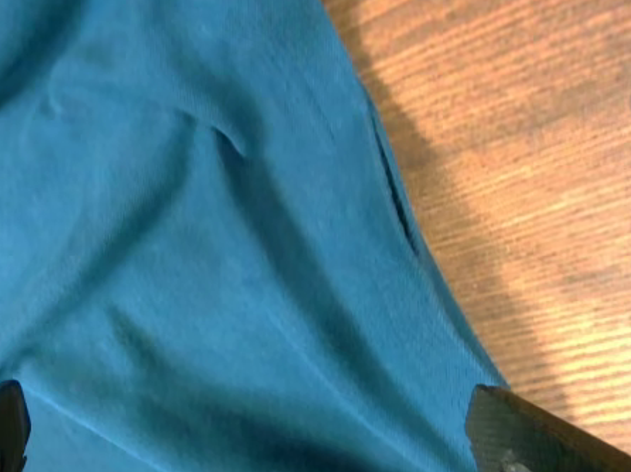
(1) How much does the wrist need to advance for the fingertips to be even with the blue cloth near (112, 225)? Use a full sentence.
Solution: Depth-wise, along the approach, the blue cloth near (112, 225) lies in front of the fingers by 0.127 metres.
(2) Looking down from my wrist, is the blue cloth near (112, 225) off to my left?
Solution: yes
